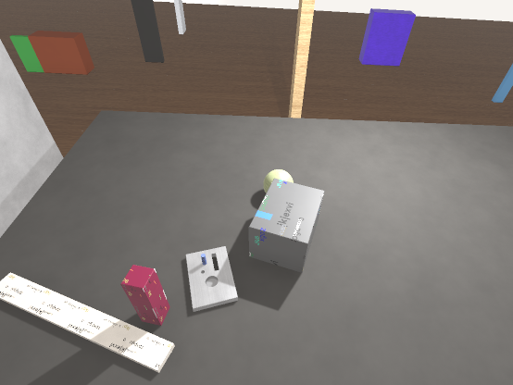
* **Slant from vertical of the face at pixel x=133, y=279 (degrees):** 90
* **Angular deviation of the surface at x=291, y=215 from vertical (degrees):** 90
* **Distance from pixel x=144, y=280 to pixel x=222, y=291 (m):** 0.121
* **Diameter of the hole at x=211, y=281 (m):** 0.018
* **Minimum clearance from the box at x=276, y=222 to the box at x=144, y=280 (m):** 0.135
